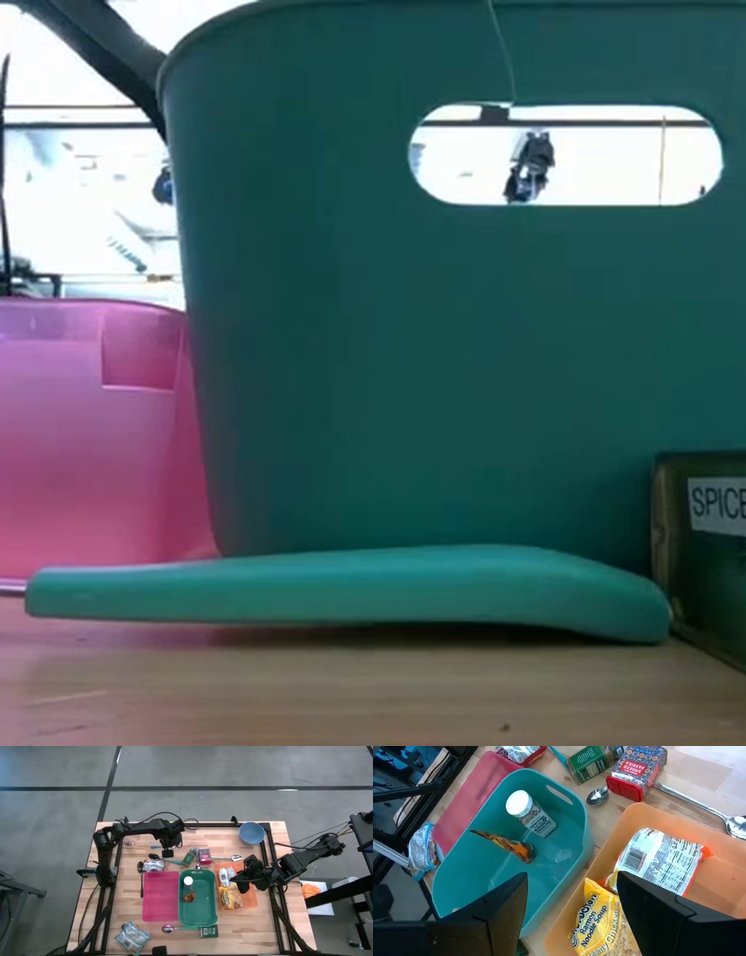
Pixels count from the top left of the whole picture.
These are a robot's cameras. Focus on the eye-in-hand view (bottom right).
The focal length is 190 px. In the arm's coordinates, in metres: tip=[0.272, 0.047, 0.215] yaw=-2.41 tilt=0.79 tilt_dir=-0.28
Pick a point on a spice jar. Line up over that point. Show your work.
Spice jar: pixel (529, 812)
Going straight down, the gripper lands at: (632, 897)
Gap right in the picture ≈ -0.131 m
Gap up in the picture ≈ 0.132 m
Picture right, in the arm's axes = (cos(yaw), sin(yaw)) = (cos(-2.41), sin(-2.41)) = (-0.744, -0.668)
Picture up, in the arm's axes = (-sin(yaw), cos(yaw)) = (0.668, -0.744)
Move = gap right * picture right + gap up * picture up = -0.131 * (-0.744, -0.668) + 0.132 * (0.668, -0.744) = (0.186, -0.011) m
New position = tip + move = (0.272, 0.047) + (0.186, -0.011) = (0.458, 0.036) m
Distance to move = sqrt(0.186^2 + (-0.011)^2) = 0.186 m
Lined up to begin with (within 0.02 m)? 0.186 >= 0.02, so no
